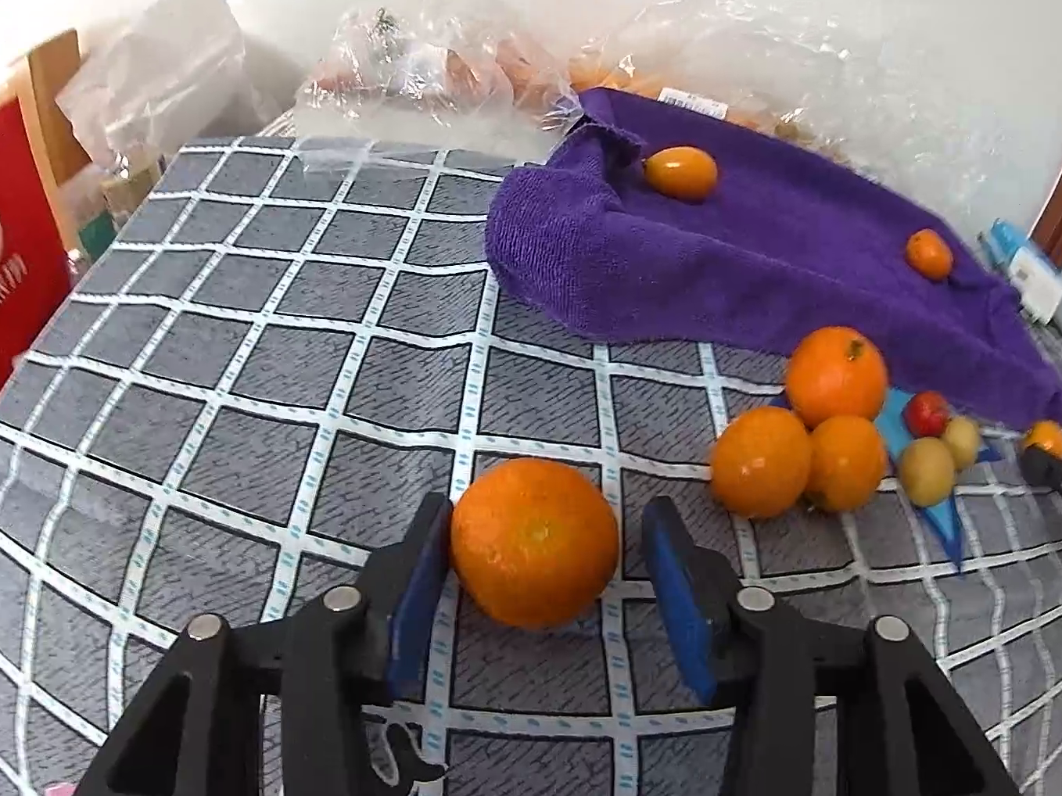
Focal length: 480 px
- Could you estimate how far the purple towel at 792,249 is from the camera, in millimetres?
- 245 millimetres
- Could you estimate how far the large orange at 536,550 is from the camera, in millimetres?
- 96 millimetres
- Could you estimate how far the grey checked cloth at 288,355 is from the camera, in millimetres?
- 147 millimetres
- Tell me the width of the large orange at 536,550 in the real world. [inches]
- 1.5 inches
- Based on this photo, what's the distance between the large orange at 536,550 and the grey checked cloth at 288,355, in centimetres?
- 11.0 centimetres
